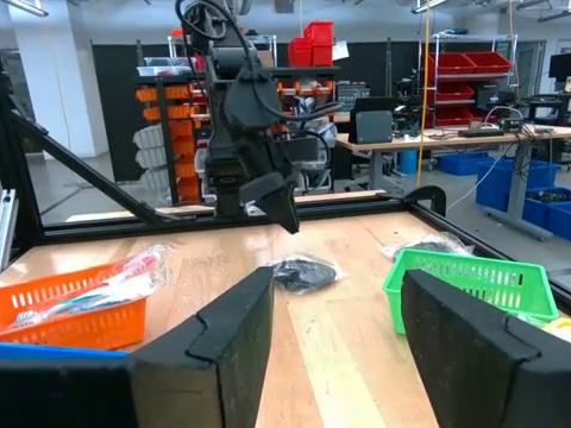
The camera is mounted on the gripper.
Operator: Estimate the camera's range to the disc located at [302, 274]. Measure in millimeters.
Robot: 534mm
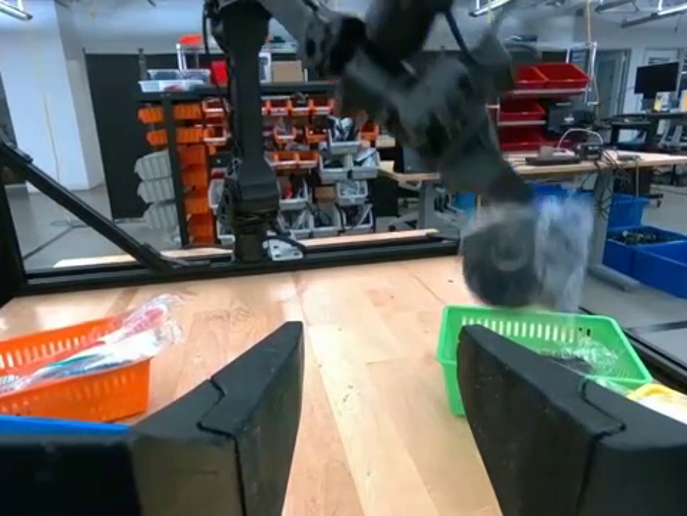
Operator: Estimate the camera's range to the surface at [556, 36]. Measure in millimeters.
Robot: 4529mm
